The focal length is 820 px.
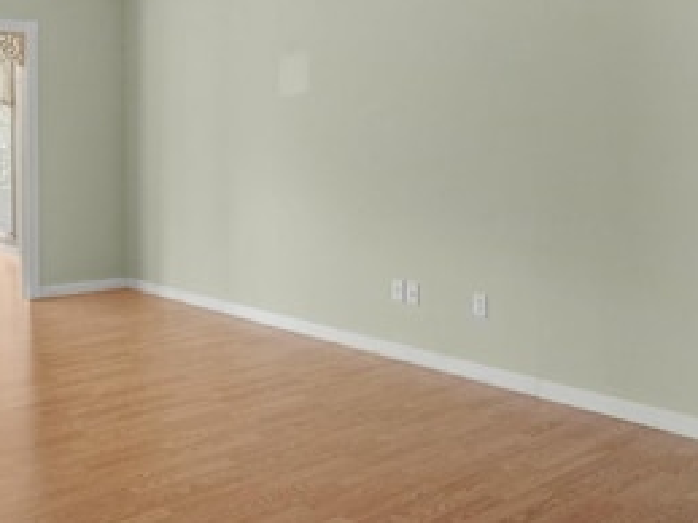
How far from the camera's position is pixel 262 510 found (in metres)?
2.86

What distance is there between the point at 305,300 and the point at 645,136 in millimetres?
2387

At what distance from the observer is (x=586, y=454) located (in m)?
3.61

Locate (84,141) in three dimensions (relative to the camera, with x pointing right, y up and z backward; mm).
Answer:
(-2223, 998, -6556)

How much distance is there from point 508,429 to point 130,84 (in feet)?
14.4

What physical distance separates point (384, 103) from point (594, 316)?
162 centimetres

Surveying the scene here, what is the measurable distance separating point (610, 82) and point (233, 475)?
2.39 meters

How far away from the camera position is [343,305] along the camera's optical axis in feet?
17.1

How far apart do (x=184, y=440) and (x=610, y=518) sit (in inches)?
61.5

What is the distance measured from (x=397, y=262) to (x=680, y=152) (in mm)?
1656

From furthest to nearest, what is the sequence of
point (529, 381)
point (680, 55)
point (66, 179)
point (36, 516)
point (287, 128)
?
point (66, 179), point (287, 128), point (529, 381), point (680, 55), point (36, 516)

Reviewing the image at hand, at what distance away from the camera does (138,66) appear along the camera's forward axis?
657 cm

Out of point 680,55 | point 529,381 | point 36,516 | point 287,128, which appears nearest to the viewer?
point 36,516

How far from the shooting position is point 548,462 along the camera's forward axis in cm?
349

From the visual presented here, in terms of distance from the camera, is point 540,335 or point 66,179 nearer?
point 540,335

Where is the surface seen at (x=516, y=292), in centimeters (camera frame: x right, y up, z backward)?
(79, -13, -439)

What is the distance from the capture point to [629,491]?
3263 mm

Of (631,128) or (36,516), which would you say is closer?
(36,516)

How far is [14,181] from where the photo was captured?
29.4 feet

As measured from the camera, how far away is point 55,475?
3.00 metres

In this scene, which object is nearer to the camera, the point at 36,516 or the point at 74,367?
the point at 36,516

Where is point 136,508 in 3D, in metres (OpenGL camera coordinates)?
(-0.73, -0.82, -2.80)

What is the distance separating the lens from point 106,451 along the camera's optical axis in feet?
10.7
